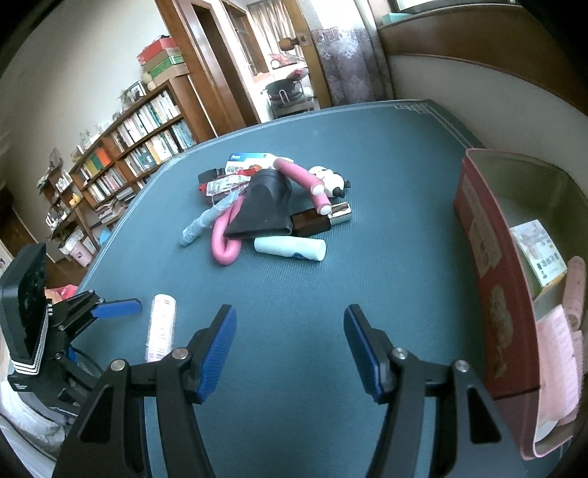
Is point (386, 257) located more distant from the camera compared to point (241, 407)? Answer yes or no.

yes

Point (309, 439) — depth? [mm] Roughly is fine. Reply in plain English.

The z-distance from the camera to point (309, 439) is 106 millimeters.

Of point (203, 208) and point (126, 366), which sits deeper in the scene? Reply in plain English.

Between point (203, 208) and point (126, 366), the one lying at greater depth is point (203, 208).

